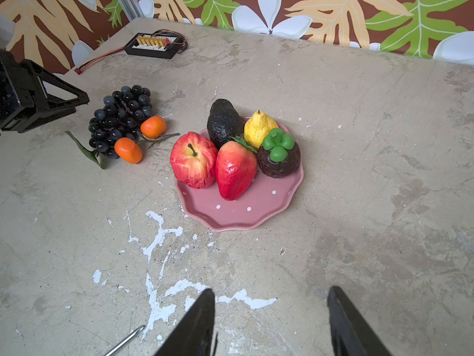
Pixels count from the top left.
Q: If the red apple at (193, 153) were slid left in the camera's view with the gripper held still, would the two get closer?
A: No.
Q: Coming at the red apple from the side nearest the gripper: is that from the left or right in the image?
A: Right.
